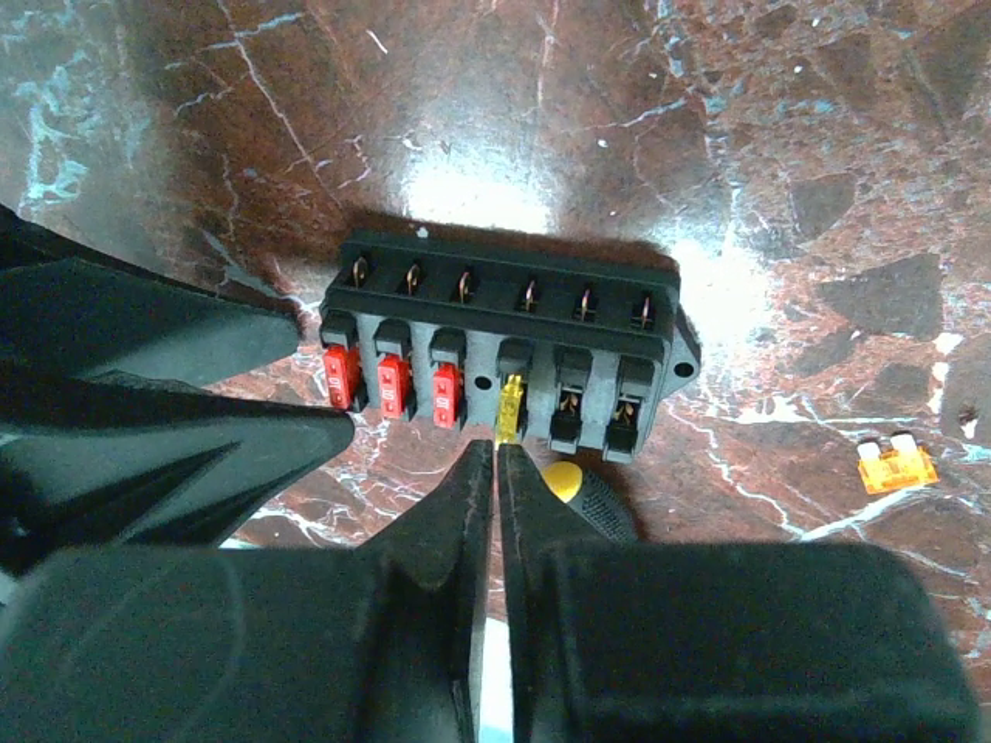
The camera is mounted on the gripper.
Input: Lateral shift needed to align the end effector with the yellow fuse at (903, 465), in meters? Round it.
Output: right: 0.12 m
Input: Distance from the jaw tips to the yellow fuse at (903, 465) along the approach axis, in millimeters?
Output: 12 mm
